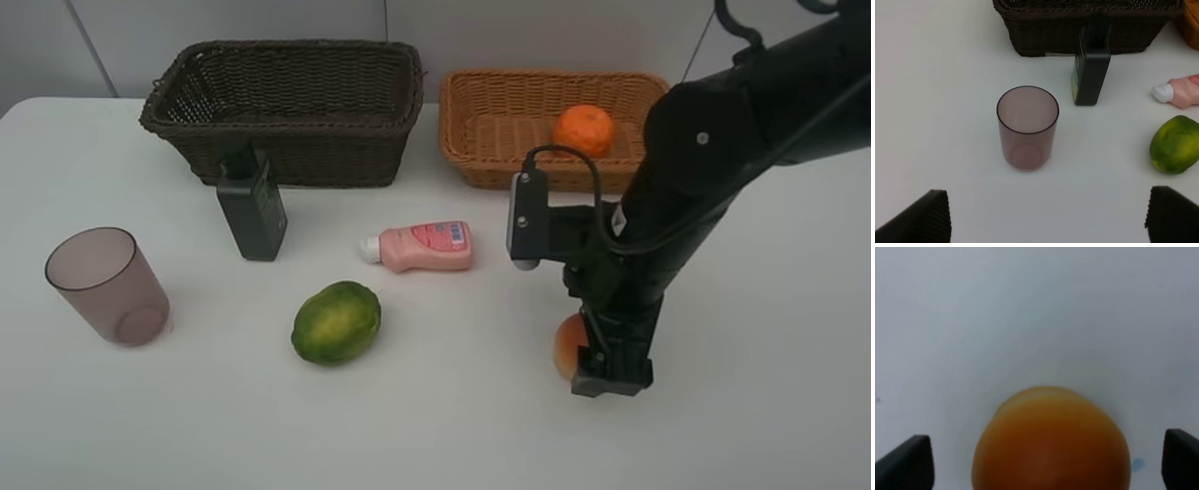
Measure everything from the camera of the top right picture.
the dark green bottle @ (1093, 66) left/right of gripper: right
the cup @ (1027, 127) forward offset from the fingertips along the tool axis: 26.8 cm
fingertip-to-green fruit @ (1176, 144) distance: 32.1 cm
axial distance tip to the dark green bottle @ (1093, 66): 32.3 cm
